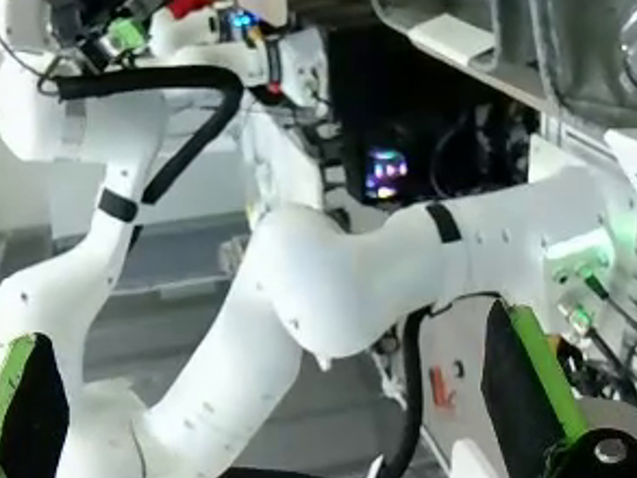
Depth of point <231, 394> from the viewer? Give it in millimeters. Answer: 693
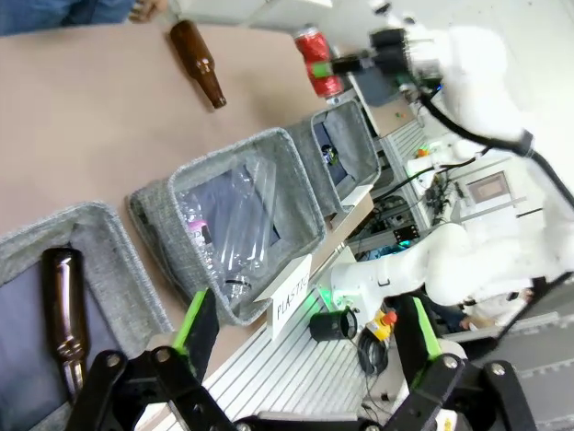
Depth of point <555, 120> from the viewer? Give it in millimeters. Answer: 1693
